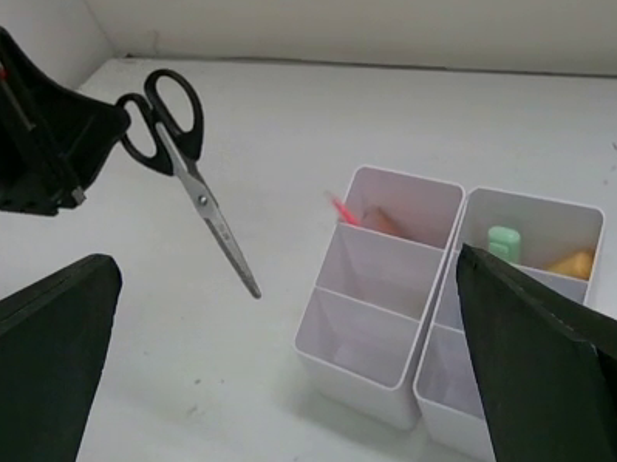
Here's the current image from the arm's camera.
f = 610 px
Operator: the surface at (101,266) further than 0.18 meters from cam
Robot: no
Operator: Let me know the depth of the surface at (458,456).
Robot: 0.466 meters
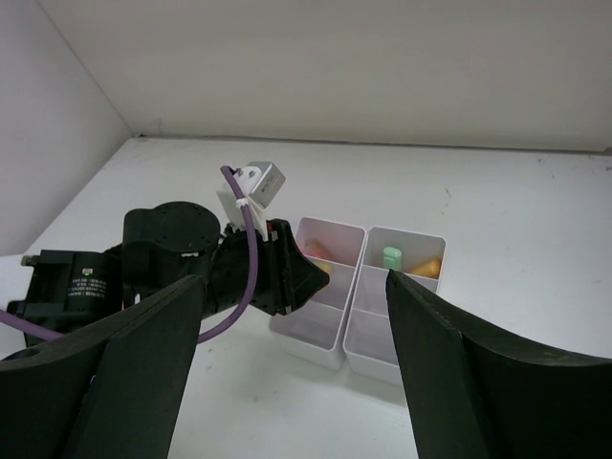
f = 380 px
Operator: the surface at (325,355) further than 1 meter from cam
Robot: no
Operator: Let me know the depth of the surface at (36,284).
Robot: 0.279 meters
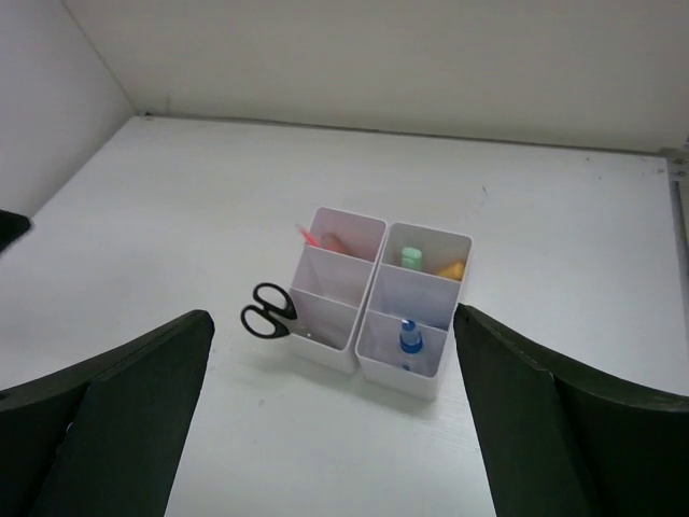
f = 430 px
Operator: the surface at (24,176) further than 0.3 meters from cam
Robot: yes
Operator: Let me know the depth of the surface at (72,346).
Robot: 0.628 meters
